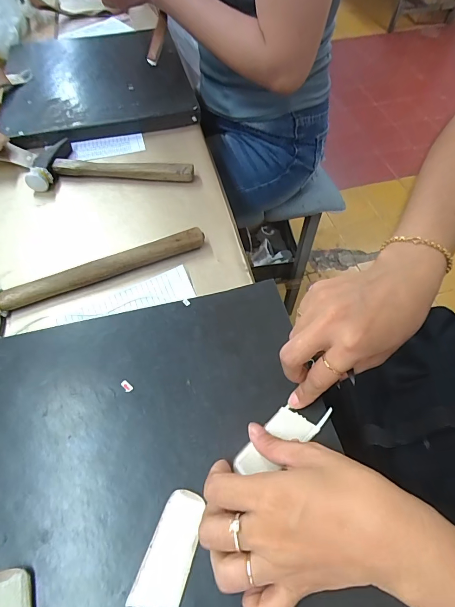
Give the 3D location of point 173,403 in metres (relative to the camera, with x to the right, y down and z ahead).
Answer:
(-0.046, 0.086, 0.299)

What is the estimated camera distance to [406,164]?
5.682ft

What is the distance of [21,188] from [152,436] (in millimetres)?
388

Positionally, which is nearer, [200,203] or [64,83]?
[200,203]

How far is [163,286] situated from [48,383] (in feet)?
0.472

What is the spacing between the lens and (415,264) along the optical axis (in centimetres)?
27.3

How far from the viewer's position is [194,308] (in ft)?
1.142

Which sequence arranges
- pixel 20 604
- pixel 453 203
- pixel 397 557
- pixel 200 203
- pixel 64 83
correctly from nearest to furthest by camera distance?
1. pixel 397 557
2. pixel 20 604
3. pixel 453 203
4. pixel 200 203
5. pixel 64 83

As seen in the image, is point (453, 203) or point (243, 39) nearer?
point (453, 203)

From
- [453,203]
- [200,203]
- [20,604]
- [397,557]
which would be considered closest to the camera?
[397,557]

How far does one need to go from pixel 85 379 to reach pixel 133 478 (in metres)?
0.095

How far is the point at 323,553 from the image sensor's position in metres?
0.195

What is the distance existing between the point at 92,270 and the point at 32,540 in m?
0.242

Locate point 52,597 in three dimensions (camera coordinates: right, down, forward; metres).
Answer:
(-0.116, 0.195, 0.231)

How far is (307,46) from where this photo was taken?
46.3cm

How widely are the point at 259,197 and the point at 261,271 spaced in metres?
0.346

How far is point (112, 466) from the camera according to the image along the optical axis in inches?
10.68

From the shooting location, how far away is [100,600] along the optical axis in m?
0.230

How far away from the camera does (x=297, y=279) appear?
3.365 feet

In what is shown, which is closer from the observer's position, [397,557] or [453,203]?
[397,557]

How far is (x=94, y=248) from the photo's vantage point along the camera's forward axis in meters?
0.456

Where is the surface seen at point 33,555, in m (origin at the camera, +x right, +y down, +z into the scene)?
(-0.135, 0.175, 0.242)

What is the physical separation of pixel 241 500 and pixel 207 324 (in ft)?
0.532
